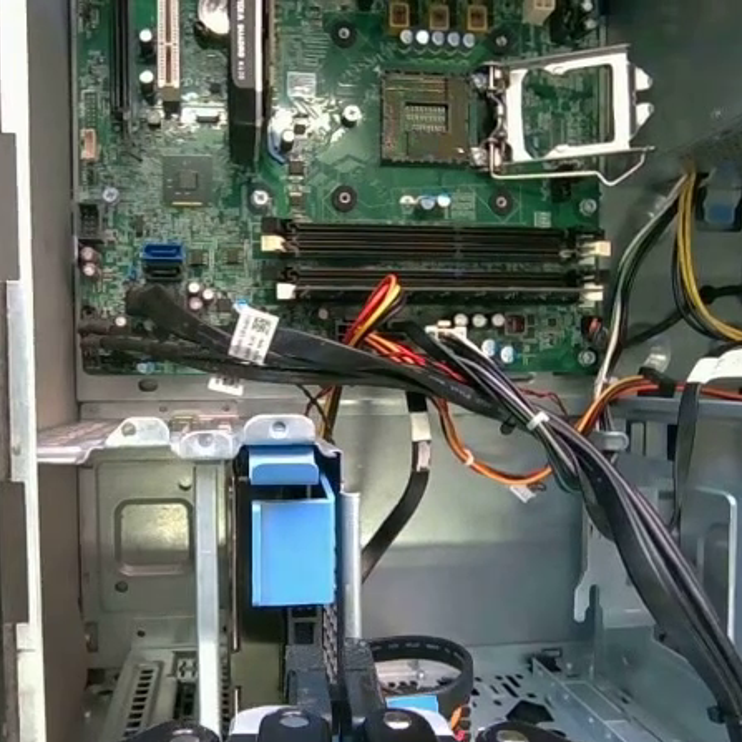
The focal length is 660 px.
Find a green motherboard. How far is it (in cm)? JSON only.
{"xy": [271, 203], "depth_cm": 29.8}
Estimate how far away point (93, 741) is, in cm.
25.2
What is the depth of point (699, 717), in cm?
25.7
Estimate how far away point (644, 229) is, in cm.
30.8
